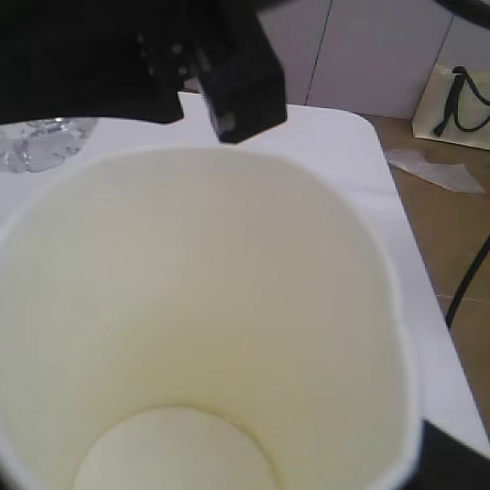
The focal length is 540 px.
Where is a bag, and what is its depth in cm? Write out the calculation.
Position in the image: (466, 108)
Endpoints: (463, 144), (475, 72)
Size in pixels = sqrt((475 - 463)^2 + (144 - 72)^2) = 73 px
Real size: about 25.5 cm
Depth = focal length * real size / size in pixels = 540 * 25.5 / 73 = 188.6 cm
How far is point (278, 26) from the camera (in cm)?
190.9
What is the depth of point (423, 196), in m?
1.744
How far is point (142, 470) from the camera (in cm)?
14.9
